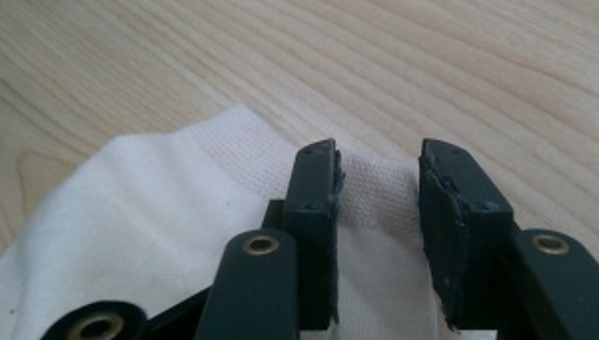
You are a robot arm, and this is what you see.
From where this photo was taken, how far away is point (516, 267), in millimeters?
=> around 63 mm
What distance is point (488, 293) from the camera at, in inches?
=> around 2.8 in
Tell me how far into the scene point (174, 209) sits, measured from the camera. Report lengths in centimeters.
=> around 10.7 cm
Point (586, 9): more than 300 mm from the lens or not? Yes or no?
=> no
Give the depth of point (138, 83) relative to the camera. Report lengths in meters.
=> around 0.149 m
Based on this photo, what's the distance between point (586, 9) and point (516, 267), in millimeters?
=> around 122 mm
